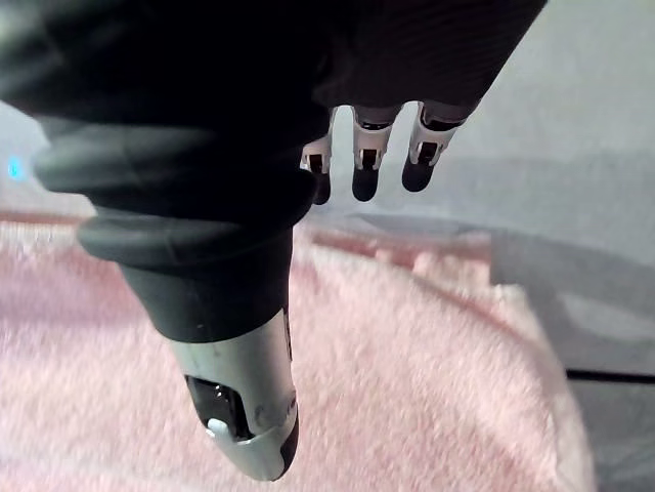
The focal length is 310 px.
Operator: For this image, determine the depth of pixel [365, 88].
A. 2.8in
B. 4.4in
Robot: A. 2.8in
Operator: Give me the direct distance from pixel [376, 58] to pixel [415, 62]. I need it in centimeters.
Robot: 1.0cm
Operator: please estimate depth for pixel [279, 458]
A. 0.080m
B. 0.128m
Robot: A. 0.080m
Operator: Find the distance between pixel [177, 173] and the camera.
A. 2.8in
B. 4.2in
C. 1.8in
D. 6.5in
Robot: C. 1.8in
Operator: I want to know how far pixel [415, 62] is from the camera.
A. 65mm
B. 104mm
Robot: A. 65mm
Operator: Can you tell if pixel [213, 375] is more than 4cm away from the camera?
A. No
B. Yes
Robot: B. Yes
